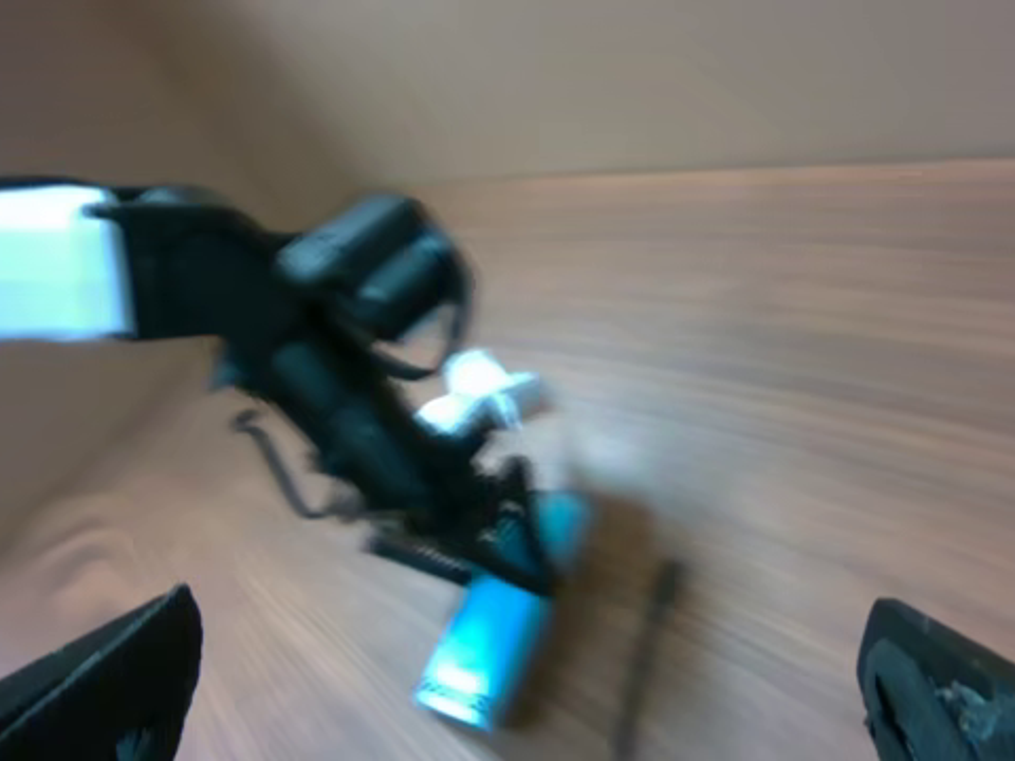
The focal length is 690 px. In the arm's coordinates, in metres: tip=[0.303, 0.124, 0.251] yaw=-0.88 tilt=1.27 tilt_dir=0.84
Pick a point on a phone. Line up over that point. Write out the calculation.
Phone: pixel (495, 647)
Going straight down, the gripper lands: below the image
Gap right in the image ~ -0.136 m
Gap up in the image ~ 0.119 m
Image right, in the arm's axes = (cos(yaw), sin(yaw)) = (cos(-0.88), sin(-0.88)) = (0.637, -0.771)
Image up, in the arm's axes = (-sin(yaw), cos(yaw)) = (0.771, 0.637)
Move = gap right * image right + gap up * image up = -0.136 * (0.637, -0.771) + 0.119 * (0.771, 0.637) = (0.005, 0.181) m
New position = tip + move = (0.303, 0.124) + (0.005, 0.181) = (0.308, 0.305) m
Length of the move = sqrt(0.005**2 + 0.181**2) = 0.181 m
Lined up already (within 0.02 m)? 0.181 >= 0.02, so no
